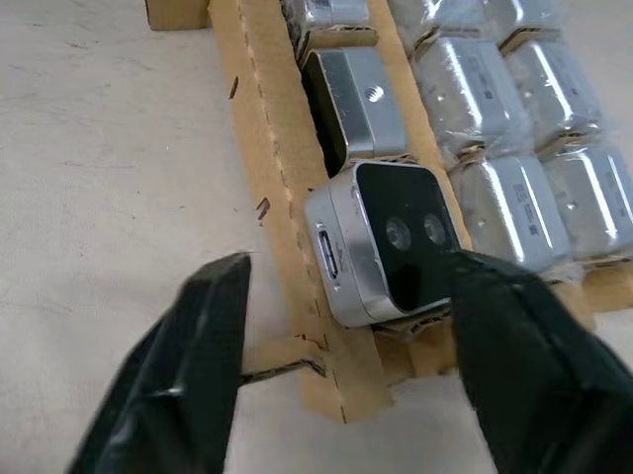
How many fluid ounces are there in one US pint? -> There are 16 US fluid ounces in one US pint.
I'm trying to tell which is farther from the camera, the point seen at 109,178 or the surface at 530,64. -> surface at 530,64
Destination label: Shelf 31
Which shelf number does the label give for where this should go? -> Shelf 31
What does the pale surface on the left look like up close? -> It looks smooth but scuffed, with faint scratches and small dark marks.
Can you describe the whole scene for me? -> A black two-fingered gripper reaches toward a small silver device with a glossy black front, which sits in a brown cardboard holder. More silver devices are lined up behind it, and others in clear plastic wrap sit in rows to the right. Everything rests on a pale, scuffed surface.
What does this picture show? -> It shows a black gripper positioned around a silver, black-fronted device in a cardboard holder, with more silver devices nearby.
